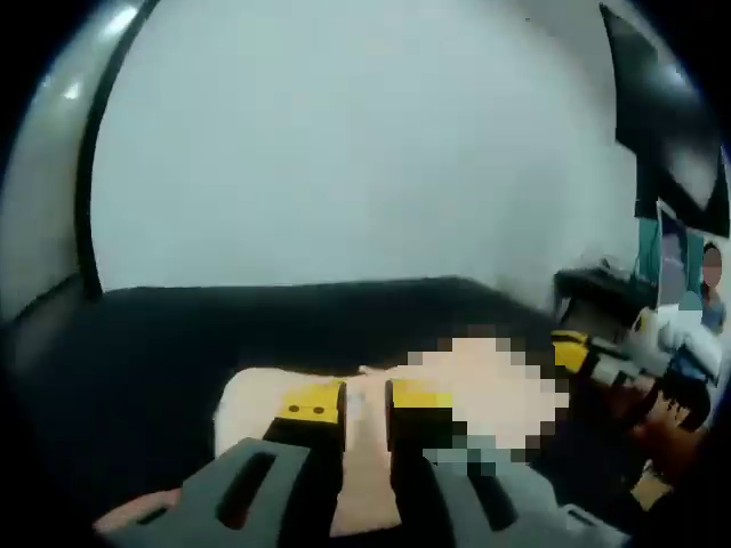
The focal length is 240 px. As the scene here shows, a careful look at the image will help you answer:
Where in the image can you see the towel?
[251,405]

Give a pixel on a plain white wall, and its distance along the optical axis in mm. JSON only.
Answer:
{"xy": [366, 148], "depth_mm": 565}

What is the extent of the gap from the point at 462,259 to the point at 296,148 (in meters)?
0.60

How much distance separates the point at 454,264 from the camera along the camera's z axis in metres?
0.75

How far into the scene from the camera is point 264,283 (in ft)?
1.97

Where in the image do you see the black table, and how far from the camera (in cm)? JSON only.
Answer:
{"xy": [171, 343], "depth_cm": 29.9}

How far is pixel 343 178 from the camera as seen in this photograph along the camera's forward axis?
57.5cm

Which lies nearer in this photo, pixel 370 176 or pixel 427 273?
pixel 370 176

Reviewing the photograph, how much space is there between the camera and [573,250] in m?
0.96

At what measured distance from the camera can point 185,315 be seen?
1.300 feet

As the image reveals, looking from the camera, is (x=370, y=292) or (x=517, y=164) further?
(x=517, y=164)

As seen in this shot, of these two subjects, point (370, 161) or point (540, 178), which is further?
point (540, 178)

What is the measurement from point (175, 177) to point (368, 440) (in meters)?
0.69

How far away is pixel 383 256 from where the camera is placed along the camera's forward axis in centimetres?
67.6

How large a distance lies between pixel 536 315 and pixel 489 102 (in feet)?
2.32

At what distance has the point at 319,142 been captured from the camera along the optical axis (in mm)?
527

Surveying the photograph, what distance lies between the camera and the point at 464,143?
631mm

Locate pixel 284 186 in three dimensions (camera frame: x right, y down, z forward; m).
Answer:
(-0.211, -0.218, 0.538)

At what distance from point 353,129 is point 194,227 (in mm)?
481

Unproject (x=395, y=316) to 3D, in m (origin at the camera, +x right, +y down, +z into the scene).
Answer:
(0.048, 0.081, 0.472)
